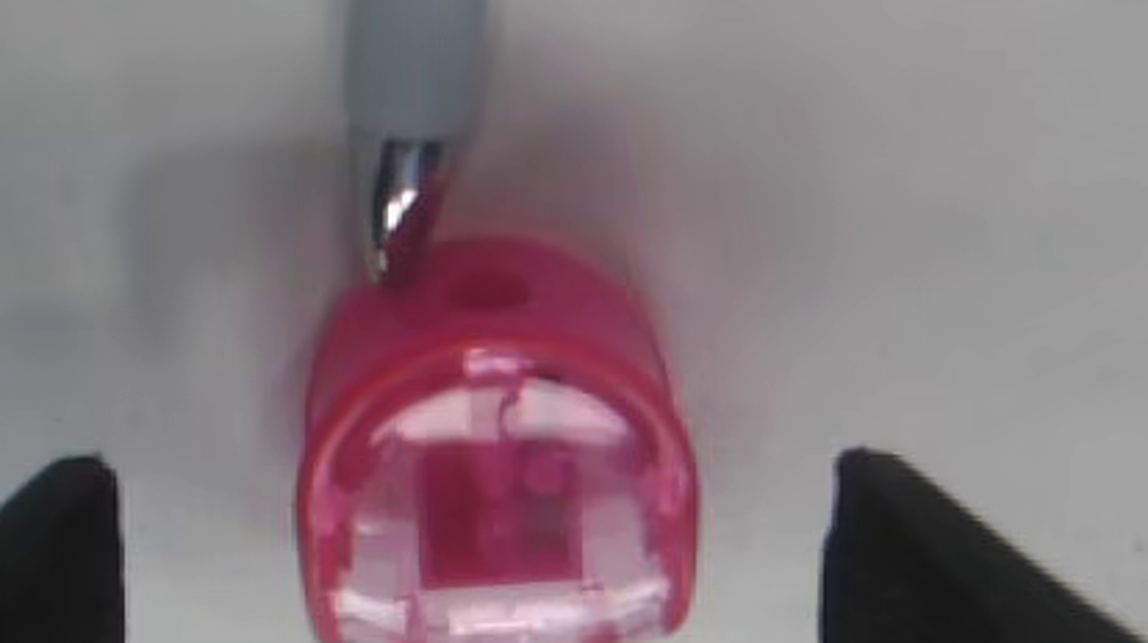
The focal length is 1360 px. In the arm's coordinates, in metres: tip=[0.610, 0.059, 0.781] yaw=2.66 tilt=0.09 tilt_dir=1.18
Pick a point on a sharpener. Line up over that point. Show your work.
Sharpener: at (497, 475)
Spot straight below the gripper: (476, 553)
Offset right in the image: about 0.001 m
Offset up in the image: about 0.009 m
Image right, in the arm's axes = (cos(yaw), sin(yaw)) = (cos(2.66), sin(2.66)) = (-0.886, 0.463)
Image up, in the arm's axes = (-sin(yaw), cos(yaw)) = (-0.463, -0.886)
Move = offset right * image right + offset up * image up = 0.001 * (-0.886, 0.463) + 0.009 * (-0.463, -0.886) = (-0.005, -0.008) m
Target = tip + move = (0.610, 0.059) + (-0.005, -0.008) = (0.605, 0.051) m
Distance to move = sqrt((-0.005)^2 + (-0.008)^2) = 0.009 m
Lined up before the move (within 0.02 m)? 0.009 < 0.02, so yes
